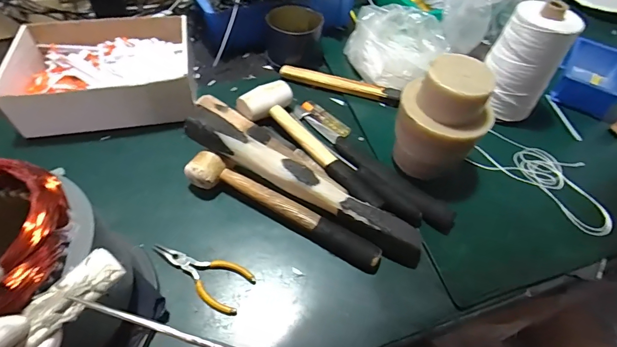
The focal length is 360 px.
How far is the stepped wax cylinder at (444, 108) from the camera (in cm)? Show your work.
Edges: (444, 53), (444, 174)
Physical size across the line of sight ≈ 15.5 cm
Size in pixels = 174 - 53 = 121 px
Depth = focal length · physical size / size in pixels = 360 · 15.5 / 121 = 46.1 cm
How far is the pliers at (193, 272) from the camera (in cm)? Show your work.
Edges: (152, 248), (255, 281)
Physical size across the line of sight ≈ 12.1 cm
Size in pixels = √((255 - 152)² + (281 - 248)²) = 108 px
Depth = focal length · physical size / size in pixels = 360 · 12.1 / 108 = 40.3 cm
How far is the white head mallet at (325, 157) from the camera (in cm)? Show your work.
Edges: (249, 90), (422, 216)
Physical size across the line of sight ≈ 29.5 cm
Size in pixels = √((422 - 249)² + (216 - 90)²) = 214 px
Depth = focal length · physical size / size in pixels = 360 · 29.5 / 214 = 49.6 cm
